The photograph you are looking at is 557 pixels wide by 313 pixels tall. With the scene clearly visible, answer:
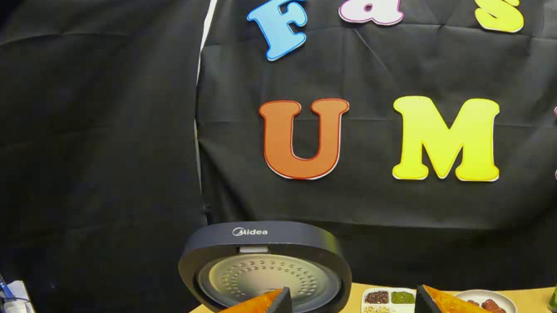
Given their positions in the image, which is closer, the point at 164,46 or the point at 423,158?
the point at 423,158

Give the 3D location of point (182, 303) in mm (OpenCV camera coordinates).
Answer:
(-441, 627, 872)

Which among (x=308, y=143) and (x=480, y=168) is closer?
(x=480, y=168)

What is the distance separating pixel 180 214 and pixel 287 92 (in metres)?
0.63

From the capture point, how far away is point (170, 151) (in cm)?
92.9

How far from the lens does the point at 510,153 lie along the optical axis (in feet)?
1.82

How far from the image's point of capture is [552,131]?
0.46 meters

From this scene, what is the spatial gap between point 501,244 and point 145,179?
1.19 metres

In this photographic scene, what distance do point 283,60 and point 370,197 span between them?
62.1 centimetres

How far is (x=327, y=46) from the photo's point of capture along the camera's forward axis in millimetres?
833

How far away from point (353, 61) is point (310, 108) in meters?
0.23

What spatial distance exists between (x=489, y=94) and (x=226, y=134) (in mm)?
910

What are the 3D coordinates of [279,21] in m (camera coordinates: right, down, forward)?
(-0.038, -0.584, 0.905)

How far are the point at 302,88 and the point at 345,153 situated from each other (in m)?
0.29

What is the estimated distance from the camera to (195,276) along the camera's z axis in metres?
0.29

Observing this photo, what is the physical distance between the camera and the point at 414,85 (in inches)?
27.64

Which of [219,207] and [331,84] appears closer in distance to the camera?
[331,84]

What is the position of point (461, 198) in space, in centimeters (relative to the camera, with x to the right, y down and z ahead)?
(53.2, 13.6, 63.5)

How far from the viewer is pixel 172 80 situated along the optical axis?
36.13 inches

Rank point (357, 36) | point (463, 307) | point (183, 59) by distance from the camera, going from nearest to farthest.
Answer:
point (463, 307)
point (357, 36)
point (183, 59)

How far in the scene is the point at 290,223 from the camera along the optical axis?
10.73 inches

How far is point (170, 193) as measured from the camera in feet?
3.02

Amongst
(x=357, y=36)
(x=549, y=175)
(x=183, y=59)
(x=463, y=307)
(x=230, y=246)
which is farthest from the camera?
(x=183, y=59)
